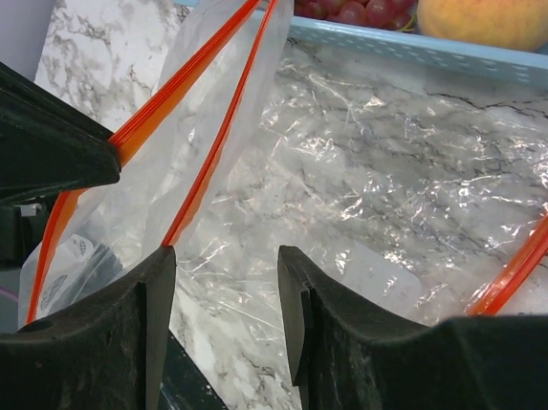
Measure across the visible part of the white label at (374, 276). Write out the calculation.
Real size: about 5.5 cm
Edge pixels: (348, 262), (416, 300)
Size in pixels = sqrt((416 - 348)^2 + (300 - 262)^2) = 78 px
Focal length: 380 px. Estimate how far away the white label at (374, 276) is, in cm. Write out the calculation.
Depth = focal length * real size / size in pixels = 380 * 5.5 / 78 = 26.8 cm
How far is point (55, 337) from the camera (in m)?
0.060
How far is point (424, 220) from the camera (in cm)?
26.2
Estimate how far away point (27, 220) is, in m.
0.507
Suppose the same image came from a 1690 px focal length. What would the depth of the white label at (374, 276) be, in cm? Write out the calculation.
Depth = focal length * real size / size in pixels = 1690 * 5.5 / 78 = 119.2 cm
